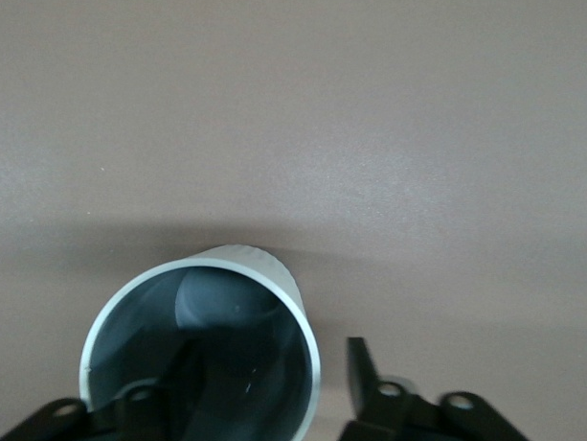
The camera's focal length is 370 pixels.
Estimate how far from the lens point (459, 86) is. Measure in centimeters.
21.1
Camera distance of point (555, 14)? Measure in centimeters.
21.0
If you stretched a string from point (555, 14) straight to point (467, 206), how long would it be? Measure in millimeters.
122
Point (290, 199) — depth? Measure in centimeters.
21.2
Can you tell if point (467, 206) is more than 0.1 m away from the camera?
Yep
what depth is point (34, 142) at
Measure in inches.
8.3
